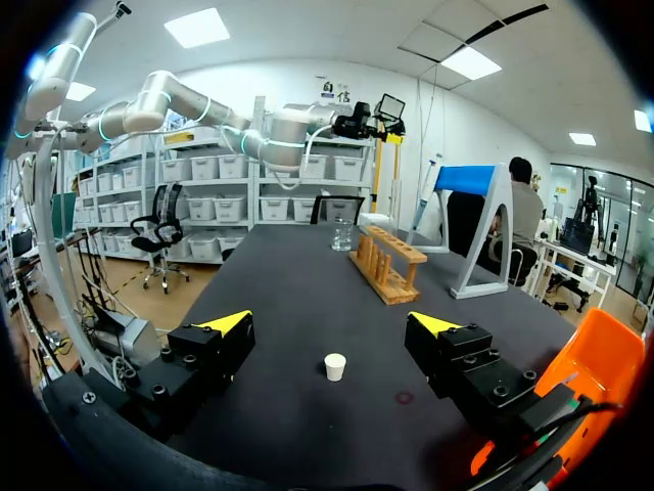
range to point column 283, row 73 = 2.07 m
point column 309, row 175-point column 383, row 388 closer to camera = point column 383, row 388
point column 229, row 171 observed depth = 1.86 m
